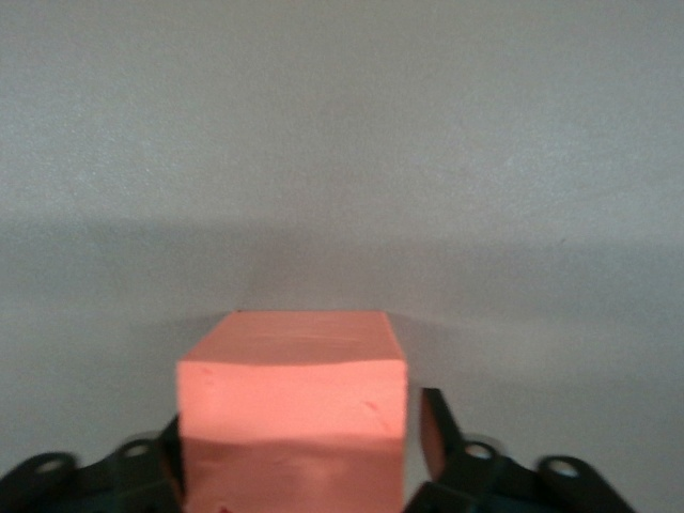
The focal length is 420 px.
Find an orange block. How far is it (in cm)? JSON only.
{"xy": [293, 395], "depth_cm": 10.8}
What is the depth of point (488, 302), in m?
0.163
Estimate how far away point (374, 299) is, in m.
0.162
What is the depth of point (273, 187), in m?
0.158
